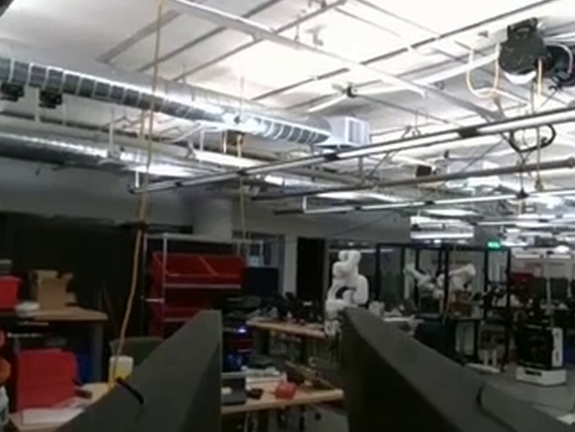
Prompt: how far between the spot at pixel 17,242 and the spot at pixel 357,296
(in feet)
Response: around 9.9 ft

Prompt: Need depth of the spot at pixel 314,216 from the camera. (in feet)
Response: around 19.8 ft

Prompt: I want to know how far the spot at pixel 17,242 is from the camera. (in feet)
Response: around 16.1 ft

Prompt: depth check: the spot at pixel 67,86 vs the spot at pixel 400,76, which is farther
Response: the spot at pixel 400,76

Prompt: How far back from the lens is the spot at pixel 314,336 in feet?
Response: around 13.8 ft

Prompt: how far is it the spot at pixel 314,336 to the spot at pixel 58,20
(in feet)
Response: around 9.2 ft

Prompt: Report the depth value at the spot at pixel 58,20. (in feet)
Response: around 12.4 ft

